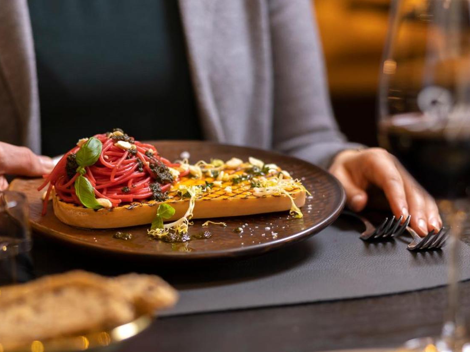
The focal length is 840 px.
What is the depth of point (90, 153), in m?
1.39
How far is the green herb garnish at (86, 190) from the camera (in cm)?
132.5
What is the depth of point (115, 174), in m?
1.42
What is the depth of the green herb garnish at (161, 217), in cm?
133.6
